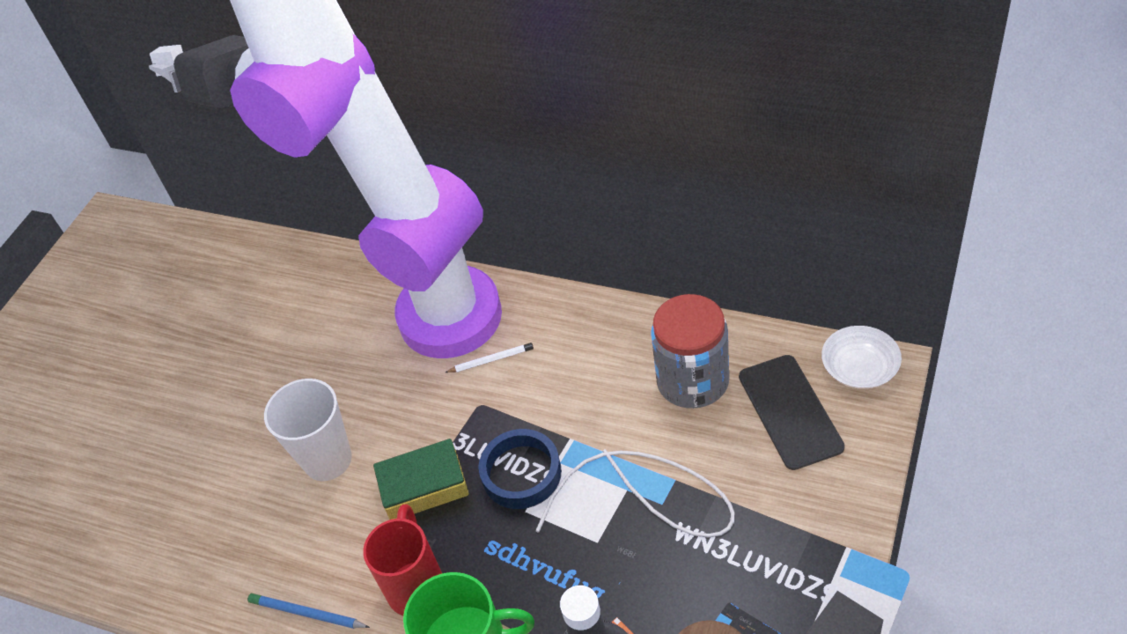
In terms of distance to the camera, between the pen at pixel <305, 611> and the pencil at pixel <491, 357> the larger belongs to the pencil.
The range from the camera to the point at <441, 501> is 1.3 meters.
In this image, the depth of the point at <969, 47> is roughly 1.2 meters.
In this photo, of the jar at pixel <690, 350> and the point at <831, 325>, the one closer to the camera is the jar at pixel <690, 350>.
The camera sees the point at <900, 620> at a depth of 2.1 meters.
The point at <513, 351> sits 1.4 meters from the camera.
